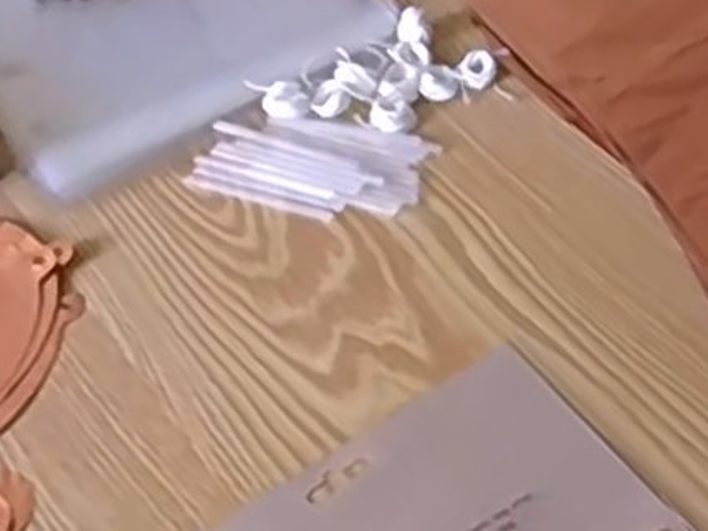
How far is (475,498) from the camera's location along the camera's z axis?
1.548 feet

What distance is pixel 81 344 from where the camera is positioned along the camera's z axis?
55.1 centimetres

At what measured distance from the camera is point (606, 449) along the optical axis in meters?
0.484

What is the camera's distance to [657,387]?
50.1cm

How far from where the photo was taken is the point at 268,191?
0.592 metres

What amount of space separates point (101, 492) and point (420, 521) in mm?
133

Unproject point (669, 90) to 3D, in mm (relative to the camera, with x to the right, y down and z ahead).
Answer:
(164, -90, 598)

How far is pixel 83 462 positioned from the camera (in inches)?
20.16

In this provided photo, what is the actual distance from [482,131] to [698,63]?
12.0 centimetres

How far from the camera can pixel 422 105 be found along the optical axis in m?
0.618

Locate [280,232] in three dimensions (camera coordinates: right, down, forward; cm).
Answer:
(-3.3, -1.6, 57.9)

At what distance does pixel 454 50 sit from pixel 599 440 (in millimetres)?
257

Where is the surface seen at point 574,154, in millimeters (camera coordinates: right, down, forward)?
(112, -56, 587)

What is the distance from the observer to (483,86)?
0.622 metres

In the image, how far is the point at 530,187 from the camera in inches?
22.79
